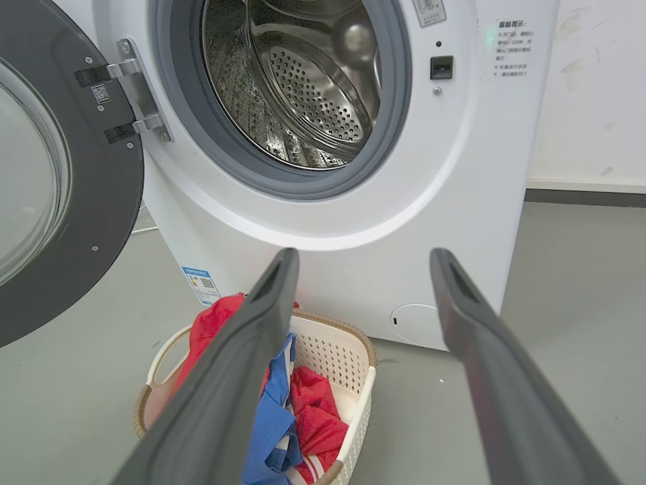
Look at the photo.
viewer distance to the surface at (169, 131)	20.6 in
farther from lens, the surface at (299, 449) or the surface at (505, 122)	the surface at (299, 449)
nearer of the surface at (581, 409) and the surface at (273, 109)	the surface at (581, 409)
